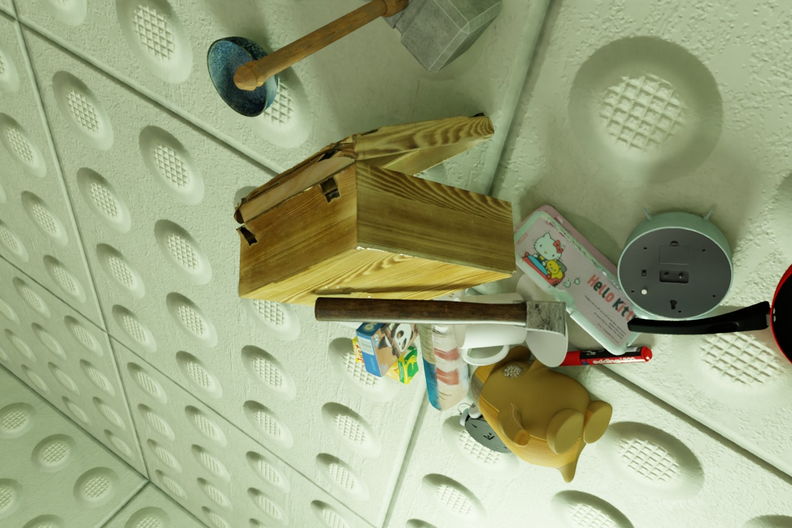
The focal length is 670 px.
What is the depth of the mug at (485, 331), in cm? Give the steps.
Edge pixels: (453, 330), (526, 330)
Physical span ≈ 10.5 cm
Span in the image = 526 − 453 = 73 px
Depth = focal length × physical span ÷ span in the image = 670 × 10.5 ÷ 73 = 96.4 cm
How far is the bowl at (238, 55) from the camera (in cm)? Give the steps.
Edge pixels: (243, 37), (243, 116)
Physical span ≈ 11.3 cm
Span in the image = 116 − 37 = 79 px
Depth = focal length × physical span ÷ span in the image = 670 × 11.3 ÷ 79 = 95.8 cm
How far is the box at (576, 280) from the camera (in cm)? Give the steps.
Edge pixels: (521, 223), (638, 336)
Physical span ≈ 20.5 cm
Span in the image = √((638 − 521)² + (336 − 223)²) = 163 px
Depth = focal length × physical span ÷ span in the image = 670 × 20.5 ÷ 163 = 84.3 cm
